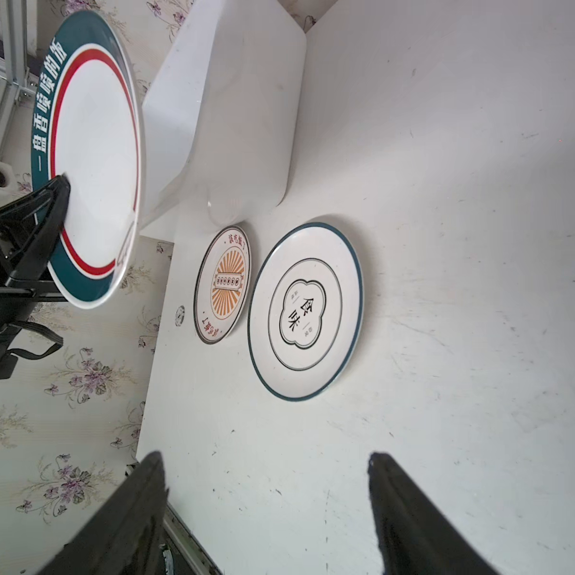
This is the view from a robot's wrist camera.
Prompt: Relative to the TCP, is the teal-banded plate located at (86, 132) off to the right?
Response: nope

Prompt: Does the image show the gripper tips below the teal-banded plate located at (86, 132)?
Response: yep

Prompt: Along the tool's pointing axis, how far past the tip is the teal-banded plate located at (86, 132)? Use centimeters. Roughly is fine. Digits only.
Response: 20

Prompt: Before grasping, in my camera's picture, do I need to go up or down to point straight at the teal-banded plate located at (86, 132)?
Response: up

